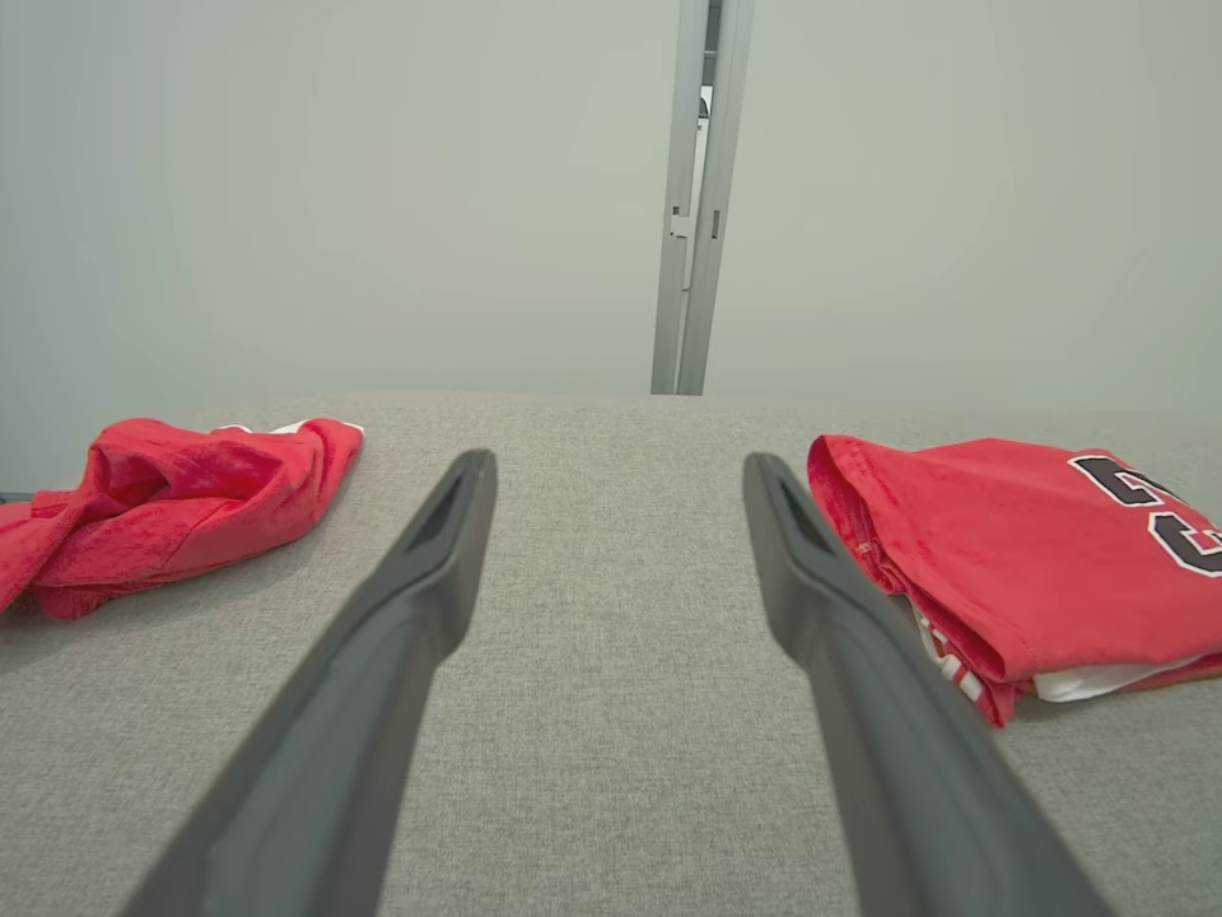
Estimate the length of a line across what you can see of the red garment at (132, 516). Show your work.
Real size ≈ 7.4 cm
Edge pixels: (102, 432), (157, 584)
Size in the image = √((157 − 102)² + (584 − 432)²) = 162 px
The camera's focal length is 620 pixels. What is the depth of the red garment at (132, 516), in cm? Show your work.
Depth = focal length × real size ÷ size in the image = 620 × 7.4 ÷ 162 = 28.3 cm
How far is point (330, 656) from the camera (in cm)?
6.7
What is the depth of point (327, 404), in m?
0.53
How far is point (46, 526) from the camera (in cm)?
26.2
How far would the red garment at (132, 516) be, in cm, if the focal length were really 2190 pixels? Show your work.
Depth = focal length × real size ÷ size in the image = 2190 × 7.4 ÷ 162 = 100.0 cm
